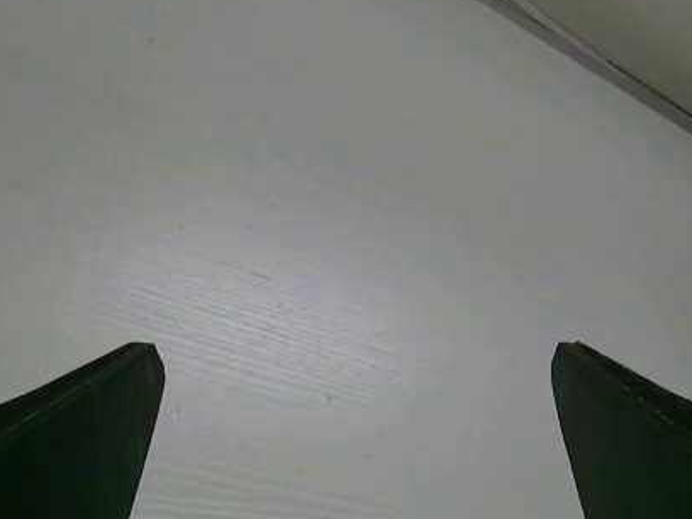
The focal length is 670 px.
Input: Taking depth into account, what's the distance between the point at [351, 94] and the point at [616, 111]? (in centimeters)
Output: ~27.8 cm
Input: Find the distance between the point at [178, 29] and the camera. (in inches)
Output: ~15.6 in
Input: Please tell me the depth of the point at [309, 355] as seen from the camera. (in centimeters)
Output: ~38.8 cm
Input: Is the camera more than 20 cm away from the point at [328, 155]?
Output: yes
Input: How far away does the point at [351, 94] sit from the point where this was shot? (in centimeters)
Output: ~44.7 cm
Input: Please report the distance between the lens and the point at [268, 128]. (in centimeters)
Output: ~41.0 cm
